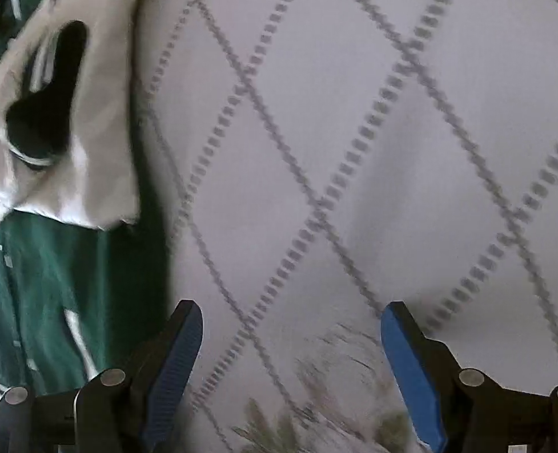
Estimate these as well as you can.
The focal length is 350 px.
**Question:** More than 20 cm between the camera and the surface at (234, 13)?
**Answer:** Nope.

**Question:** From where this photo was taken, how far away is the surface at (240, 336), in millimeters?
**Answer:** 170 mm.

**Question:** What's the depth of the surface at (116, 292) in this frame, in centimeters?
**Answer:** 19.2 cm.

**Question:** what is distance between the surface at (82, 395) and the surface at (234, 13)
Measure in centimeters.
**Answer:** 16.1 cm.

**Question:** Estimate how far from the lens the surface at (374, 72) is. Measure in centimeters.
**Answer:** 12.1 cm.

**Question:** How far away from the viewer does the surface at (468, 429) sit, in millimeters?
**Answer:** 55 mm.

